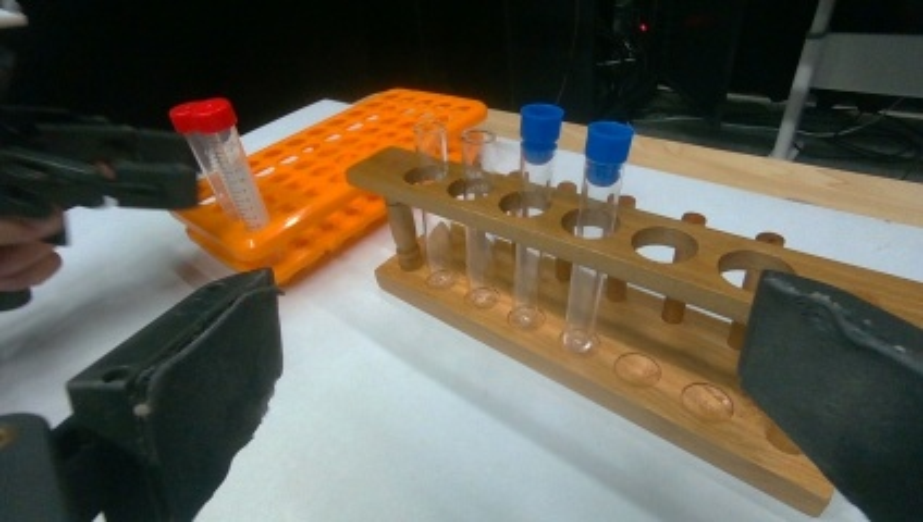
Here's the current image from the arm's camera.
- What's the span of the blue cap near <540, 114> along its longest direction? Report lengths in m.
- ~0.021 meters
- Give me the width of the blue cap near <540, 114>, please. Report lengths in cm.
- ~1.4 centimeters
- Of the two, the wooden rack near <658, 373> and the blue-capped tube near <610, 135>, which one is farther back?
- the wooden rack
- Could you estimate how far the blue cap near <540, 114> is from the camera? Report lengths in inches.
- ~7.0 inches
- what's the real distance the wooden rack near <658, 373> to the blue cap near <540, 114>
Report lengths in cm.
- ~12.5 centimeters
